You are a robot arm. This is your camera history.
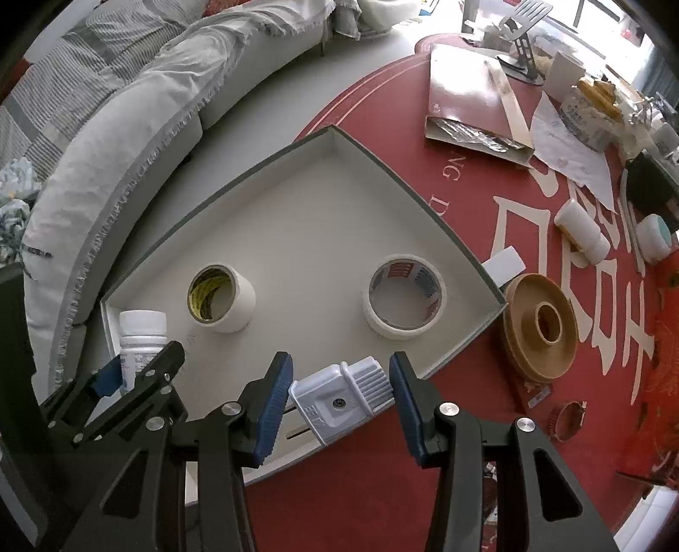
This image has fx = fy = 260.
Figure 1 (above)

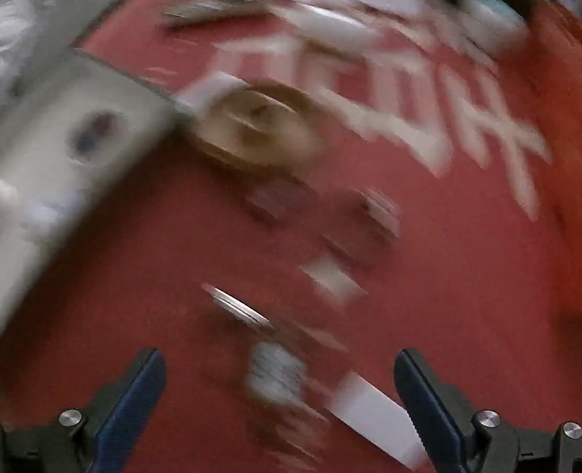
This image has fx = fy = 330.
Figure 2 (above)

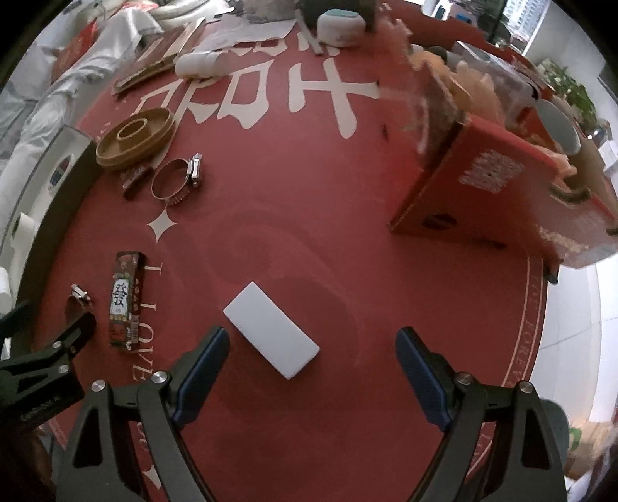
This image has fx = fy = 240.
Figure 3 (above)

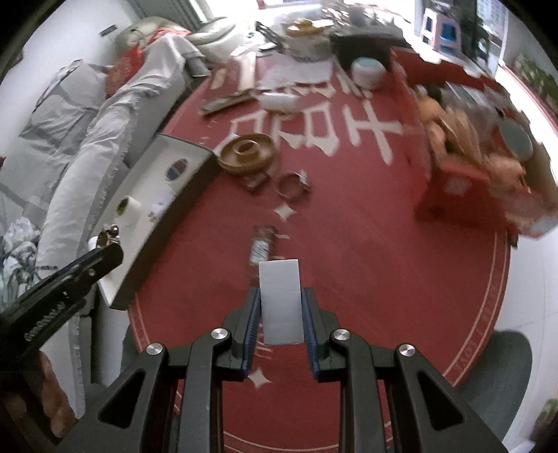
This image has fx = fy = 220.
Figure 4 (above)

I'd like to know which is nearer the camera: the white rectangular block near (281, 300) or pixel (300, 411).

white rectangular block near (281, 300)

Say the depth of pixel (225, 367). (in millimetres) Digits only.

65

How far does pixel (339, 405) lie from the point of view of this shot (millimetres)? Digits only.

165

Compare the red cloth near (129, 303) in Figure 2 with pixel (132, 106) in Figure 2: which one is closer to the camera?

red cloth near (129, 303) in Figure 2

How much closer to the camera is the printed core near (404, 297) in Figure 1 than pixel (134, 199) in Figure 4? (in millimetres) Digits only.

167

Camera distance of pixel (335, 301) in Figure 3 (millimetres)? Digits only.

131

